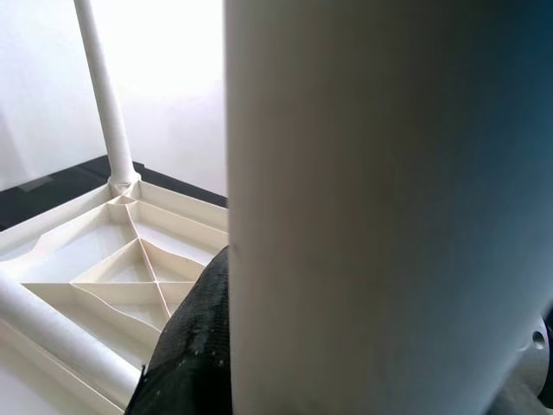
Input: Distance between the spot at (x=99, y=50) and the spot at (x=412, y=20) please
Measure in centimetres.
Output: 50
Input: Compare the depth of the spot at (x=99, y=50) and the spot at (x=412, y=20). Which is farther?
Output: spot at (x=99, y=50)
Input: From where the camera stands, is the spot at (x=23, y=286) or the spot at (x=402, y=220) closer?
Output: spot at (x=402, y=220)
